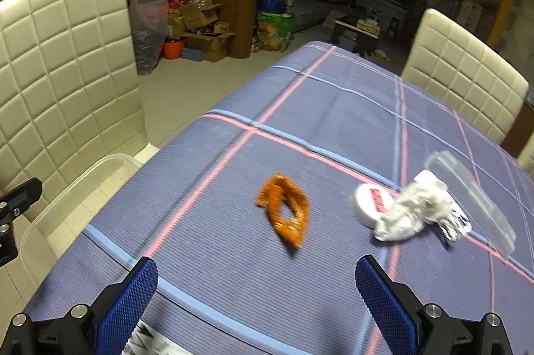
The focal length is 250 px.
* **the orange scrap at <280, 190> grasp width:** 0.04 m
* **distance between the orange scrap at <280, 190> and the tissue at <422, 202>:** 0.11 m
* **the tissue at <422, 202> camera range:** 0.16 m
